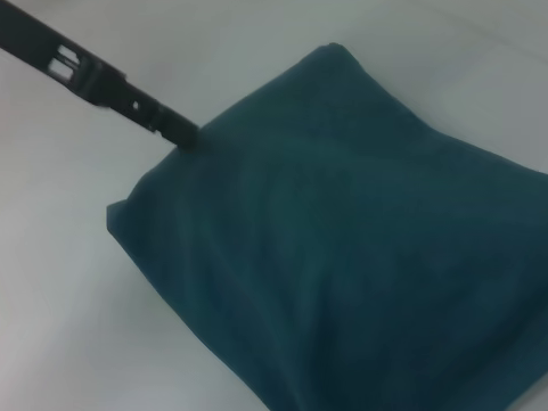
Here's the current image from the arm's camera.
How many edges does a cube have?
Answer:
Twelve edges
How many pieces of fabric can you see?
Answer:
One
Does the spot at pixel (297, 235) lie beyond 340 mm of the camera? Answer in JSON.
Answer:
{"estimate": true}
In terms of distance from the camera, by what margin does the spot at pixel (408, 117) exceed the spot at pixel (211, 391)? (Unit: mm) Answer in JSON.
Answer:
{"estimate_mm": 87}
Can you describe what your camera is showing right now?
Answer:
A dark teal piece of fabric lies on a pale, plain surface, with a black gripper finger reaching in from the upper left to its edge.
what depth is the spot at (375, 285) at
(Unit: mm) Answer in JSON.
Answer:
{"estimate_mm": 405}
